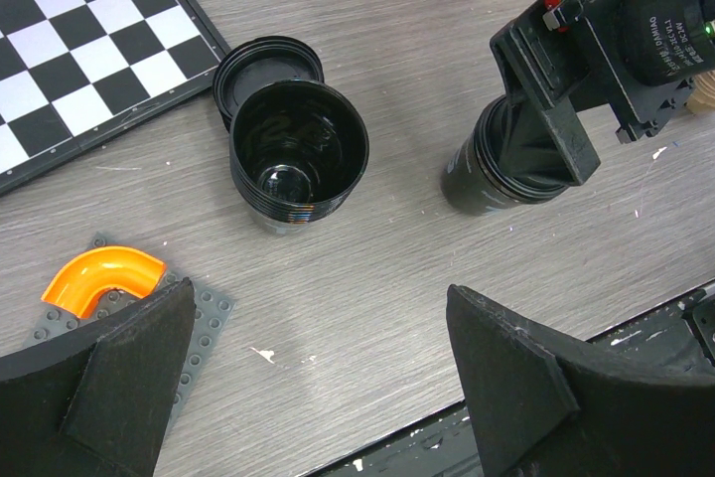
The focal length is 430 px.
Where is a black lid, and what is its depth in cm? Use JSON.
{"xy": [272, 59], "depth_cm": 37.4}
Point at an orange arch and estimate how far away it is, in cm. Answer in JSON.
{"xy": [108, 268], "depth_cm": 32.5}
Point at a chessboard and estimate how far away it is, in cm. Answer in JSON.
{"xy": [38, 75], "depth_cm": 35.5}
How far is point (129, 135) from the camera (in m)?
0.38
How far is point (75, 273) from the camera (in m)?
0.32
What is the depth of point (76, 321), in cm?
32.6
